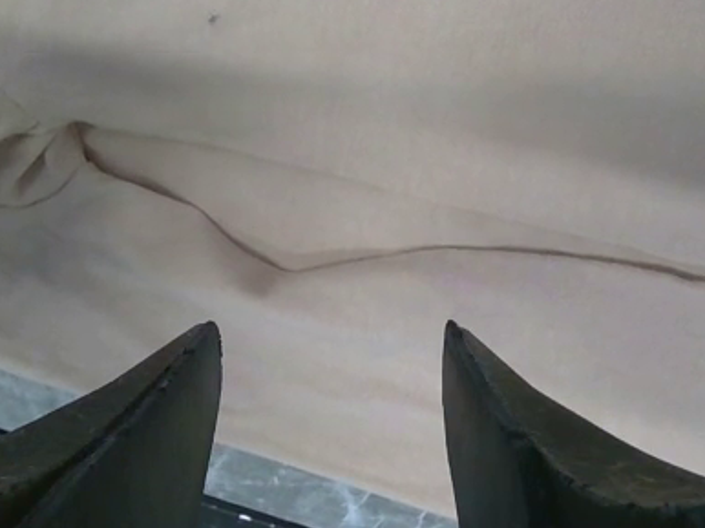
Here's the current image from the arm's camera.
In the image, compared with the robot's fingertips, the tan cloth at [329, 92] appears higher.
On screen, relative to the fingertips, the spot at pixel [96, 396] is lower.
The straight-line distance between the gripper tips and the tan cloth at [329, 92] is 9.0 centimeters.
